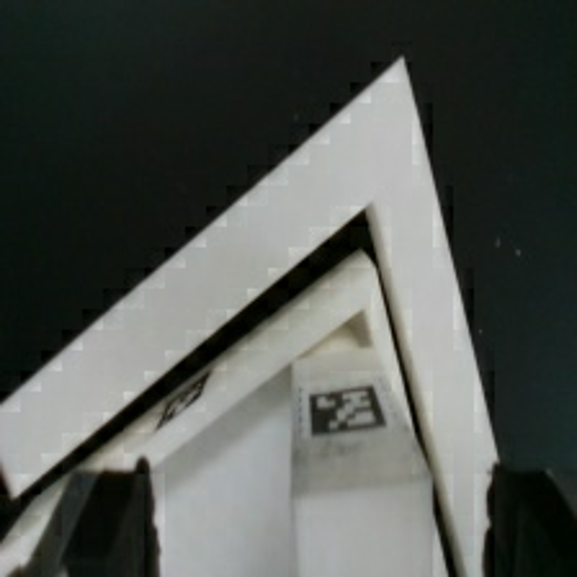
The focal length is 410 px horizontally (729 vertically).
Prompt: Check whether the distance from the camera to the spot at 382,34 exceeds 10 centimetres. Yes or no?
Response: Yes.

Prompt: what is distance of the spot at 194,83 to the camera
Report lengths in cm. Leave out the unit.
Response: 16.8

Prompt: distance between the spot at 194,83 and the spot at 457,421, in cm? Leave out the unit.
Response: 12.7

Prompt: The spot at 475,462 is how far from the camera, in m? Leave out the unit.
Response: 0.152

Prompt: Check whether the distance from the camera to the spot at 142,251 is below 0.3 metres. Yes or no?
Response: Yes.

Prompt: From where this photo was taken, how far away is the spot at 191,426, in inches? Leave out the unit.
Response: 6.1

